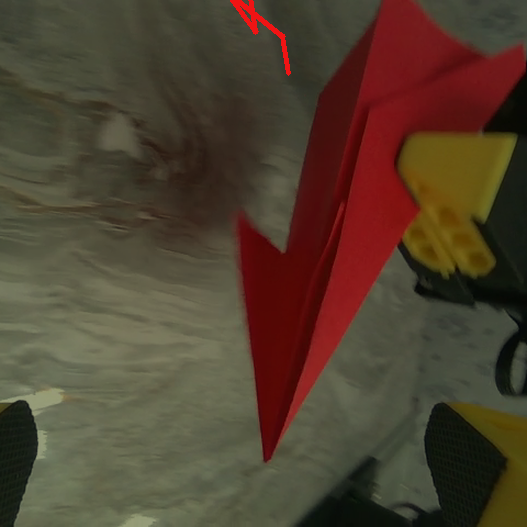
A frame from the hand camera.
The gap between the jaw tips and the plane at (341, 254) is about 8.6 centimeters.
